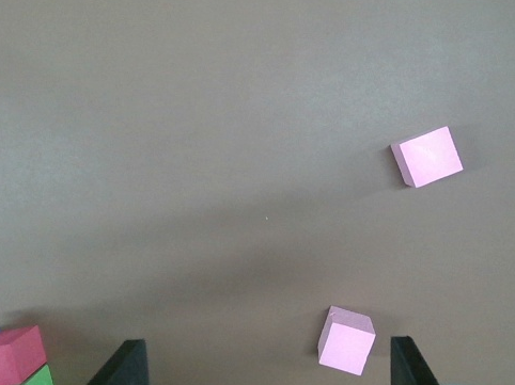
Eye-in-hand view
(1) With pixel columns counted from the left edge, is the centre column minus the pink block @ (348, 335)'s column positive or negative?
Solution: negative
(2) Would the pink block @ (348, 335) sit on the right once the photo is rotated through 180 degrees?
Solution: no
